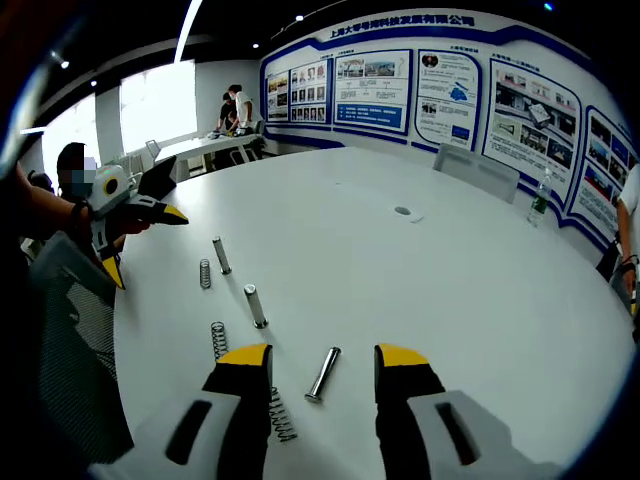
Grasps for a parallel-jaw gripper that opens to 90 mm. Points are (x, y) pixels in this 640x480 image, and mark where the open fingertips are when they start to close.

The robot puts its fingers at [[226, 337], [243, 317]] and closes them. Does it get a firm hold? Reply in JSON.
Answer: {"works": false, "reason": "misses"}

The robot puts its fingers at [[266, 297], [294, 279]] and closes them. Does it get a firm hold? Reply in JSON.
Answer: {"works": false, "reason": "misses"}

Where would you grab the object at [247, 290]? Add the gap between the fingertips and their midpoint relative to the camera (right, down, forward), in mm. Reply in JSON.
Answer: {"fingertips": [[237, 313], [275, 303]], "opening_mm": 42, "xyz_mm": [-69, 63, 202]}

